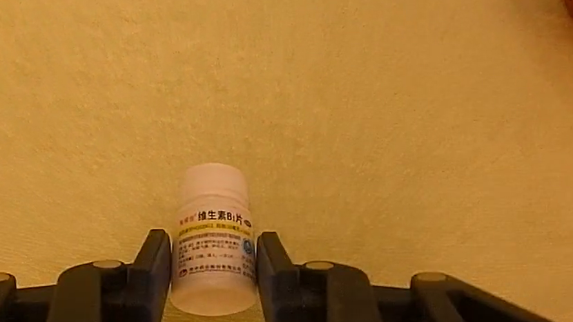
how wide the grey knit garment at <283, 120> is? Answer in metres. Can't see any grey knit garment.
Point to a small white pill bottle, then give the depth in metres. <212, 231>, 0.137 m
